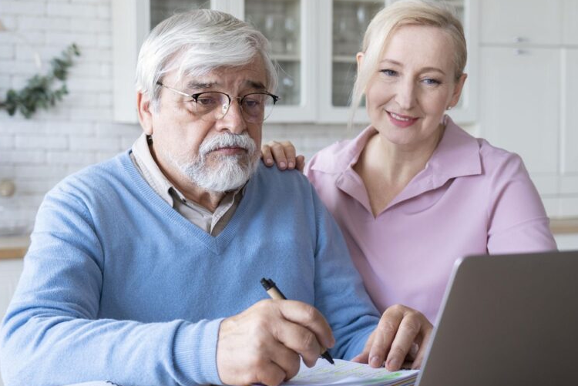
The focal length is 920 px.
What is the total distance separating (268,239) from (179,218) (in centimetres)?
21

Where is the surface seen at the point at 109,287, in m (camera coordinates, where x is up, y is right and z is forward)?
(-0.19, -0.36, 1.84)

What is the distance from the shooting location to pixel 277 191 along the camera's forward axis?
213cm

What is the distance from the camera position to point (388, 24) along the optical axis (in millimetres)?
2322

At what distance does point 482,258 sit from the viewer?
0.97 metres

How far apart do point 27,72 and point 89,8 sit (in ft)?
1.36

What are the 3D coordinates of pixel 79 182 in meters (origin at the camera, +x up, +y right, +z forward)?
(0.02, -0.44, 1.92)

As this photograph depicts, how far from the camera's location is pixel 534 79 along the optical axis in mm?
4895

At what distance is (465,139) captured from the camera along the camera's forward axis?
7.91ft

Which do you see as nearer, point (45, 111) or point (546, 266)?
point (546, 266)

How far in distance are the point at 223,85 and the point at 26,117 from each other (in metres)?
2.49

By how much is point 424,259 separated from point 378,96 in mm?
432

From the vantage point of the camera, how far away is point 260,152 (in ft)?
7.09

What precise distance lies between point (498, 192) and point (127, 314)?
969 mm

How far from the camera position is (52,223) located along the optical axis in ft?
5.93

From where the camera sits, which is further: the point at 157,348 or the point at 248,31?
the point at 248,31

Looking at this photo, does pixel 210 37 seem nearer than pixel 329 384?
No

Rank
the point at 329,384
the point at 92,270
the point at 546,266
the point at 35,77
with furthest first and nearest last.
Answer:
the point at 35,77, the point at 92,270, the point at 329,384, the point at 546,266

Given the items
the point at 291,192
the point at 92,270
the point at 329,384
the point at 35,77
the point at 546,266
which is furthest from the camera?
the point at 35,77

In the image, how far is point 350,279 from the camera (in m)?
2.11

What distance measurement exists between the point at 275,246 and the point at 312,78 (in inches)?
98.9

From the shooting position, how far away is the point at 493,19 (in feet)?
15.6

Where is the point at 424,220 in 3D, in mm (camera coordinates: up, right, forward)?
(-70, 340, 2306)
